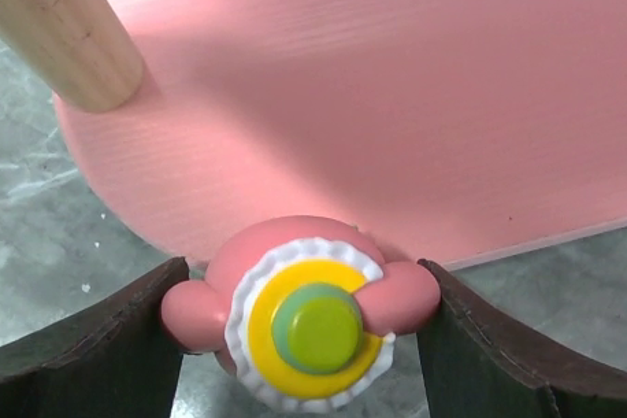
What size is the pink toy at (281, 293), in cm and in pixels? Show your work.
True size ≈ 4.1 cm
Edges: (218, 251), (389, 365)
Size in the image = sqrt((389 - 218)^2 + (365 - 251)^2) = 206 px
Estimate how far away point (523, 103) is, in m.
0.171
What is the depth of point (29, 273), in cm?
18.9
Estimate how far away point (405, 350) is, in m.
0.175
